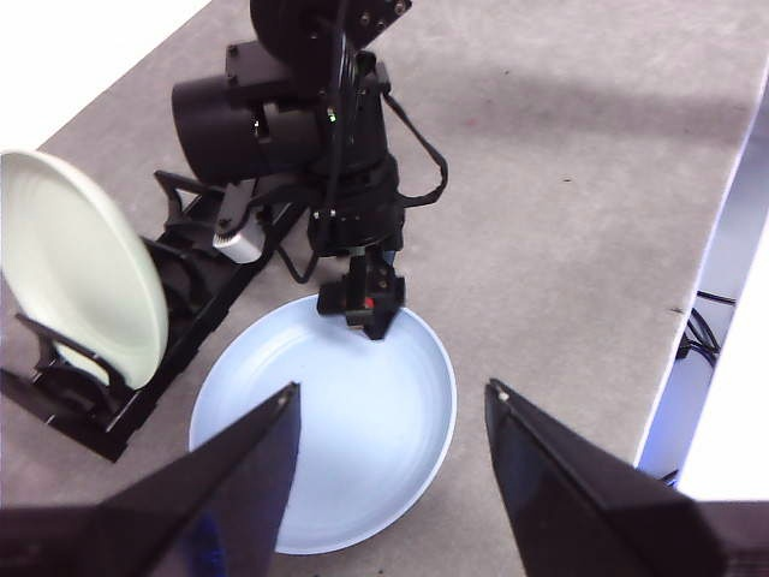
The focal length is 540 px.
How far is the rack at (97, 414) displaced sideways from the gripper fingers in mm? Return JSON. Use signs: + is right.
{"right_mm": -237}
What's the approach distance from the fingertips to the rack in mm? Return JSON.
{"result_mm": 261}
